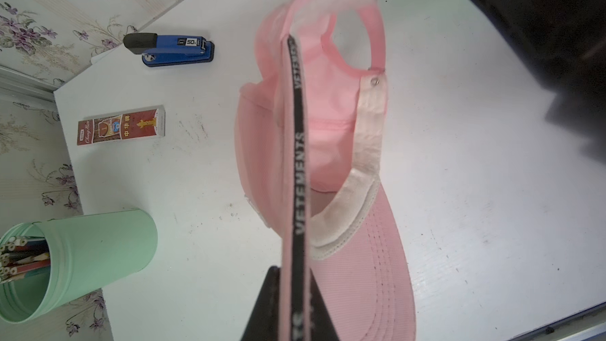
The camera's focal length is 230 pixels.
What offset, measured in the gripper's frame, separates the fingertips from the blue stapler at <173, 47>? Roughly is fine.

Shift 207 mm to the left, 51 mm up and 375 mm forward.

